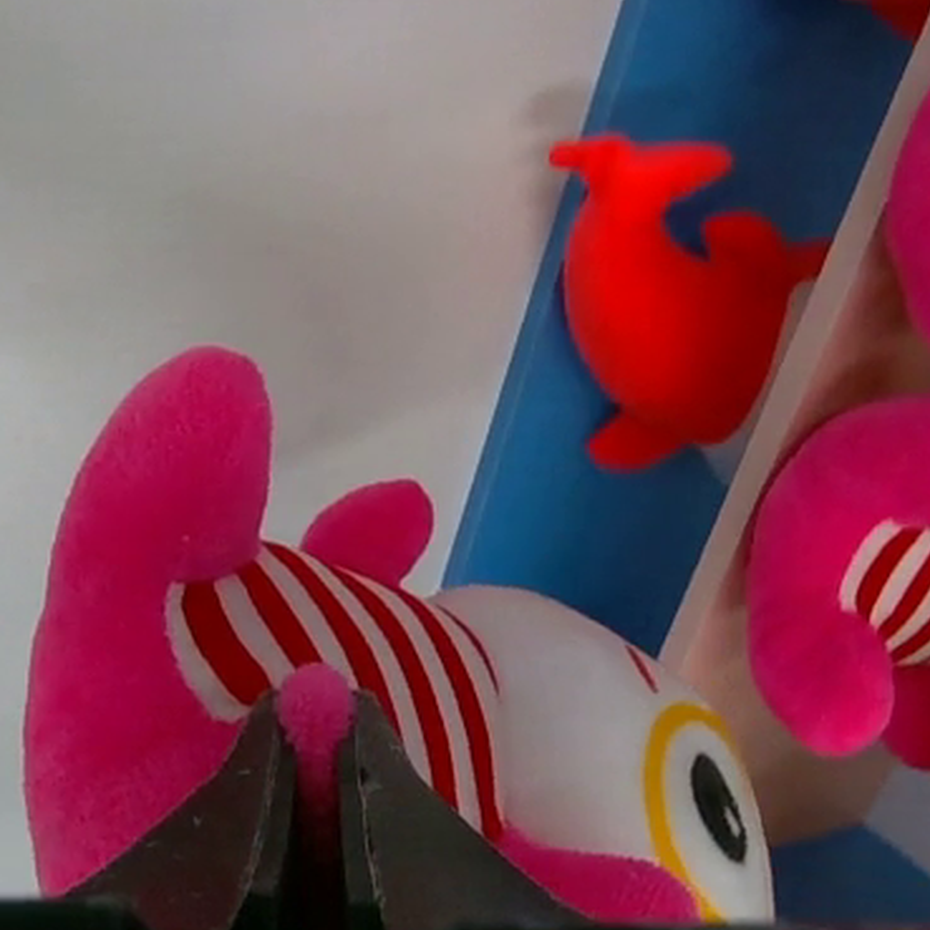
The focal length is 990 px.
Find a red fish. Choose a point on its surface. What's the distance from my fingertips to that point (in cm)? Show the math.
Where the fingertips would meet: pixel (322, 707), depth ~ 14.9 cm
Red fish: pixel (676, 326), depth ~ 39.0 cm
Ahead = object depth - fingertip depth = 39.0 - 14.9 = 24.1 cm
Right of the fingertips ~ 13.4 cm
Down from the fingertips ~ -11.8 cm
Total distance = sqrt(ahead**2 + right**2 + down**2) = sqrt(24.1**2 + 13.4**2 + (-11.8)**2) = 30.0 cm
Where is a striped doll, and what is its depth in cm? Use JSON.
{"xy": [558, 739], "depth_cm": 18.8}
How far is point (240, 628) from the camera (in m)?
0.16
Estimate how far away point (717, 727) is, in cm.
22.2
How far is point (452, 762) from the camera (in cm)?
16.7
